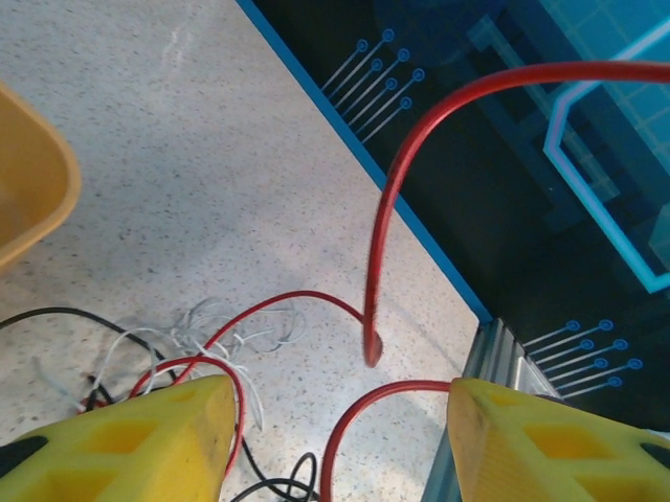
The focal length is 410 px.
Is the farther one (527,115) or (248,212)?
(527,115)

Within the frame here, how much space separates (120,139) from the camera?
0.33 metres

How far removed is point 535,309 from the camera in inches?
25.08

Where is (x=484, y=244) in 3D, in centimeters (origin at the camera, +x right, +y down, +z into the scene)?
(23.4, -1.0, 63.9)

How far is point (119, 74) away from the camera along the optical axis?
14.51 inches

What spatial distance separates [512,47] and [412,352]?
0.42 metres

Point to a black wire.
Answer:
(274, 484)

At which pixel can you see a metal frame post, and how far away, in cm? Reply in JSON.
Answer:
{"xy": [492, 357], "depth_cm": 58.1}

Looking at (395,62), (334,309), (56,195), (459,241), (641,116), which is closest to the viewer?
(56,195)

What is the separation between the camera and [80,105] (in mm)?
322

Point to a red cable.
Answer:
(393,188)

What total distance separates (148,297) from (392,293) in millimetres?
289

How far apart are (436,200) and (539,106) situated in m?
0.19

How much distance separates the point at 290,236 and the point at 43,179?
0.738 ft

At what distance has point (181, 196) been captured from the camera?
1.136 ft

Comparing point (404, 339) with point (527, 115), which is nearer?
point (404, 339)

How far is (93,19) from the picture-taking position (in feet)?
1.25

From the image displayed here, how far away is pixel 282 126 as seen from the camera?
51.5 cm

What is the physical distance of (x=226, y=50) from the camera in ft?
1.69

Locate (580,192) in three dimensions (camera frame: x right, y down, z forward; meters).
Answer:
(0.336, -0.079, 0.554)
